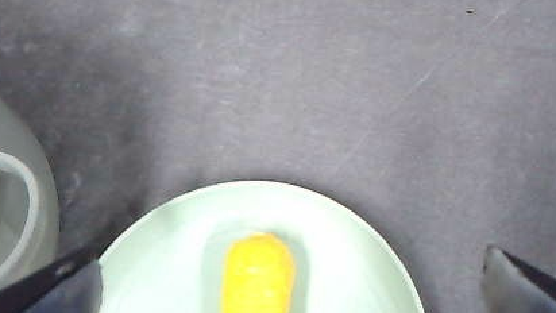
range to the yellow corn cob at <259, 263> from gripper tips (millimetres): 200
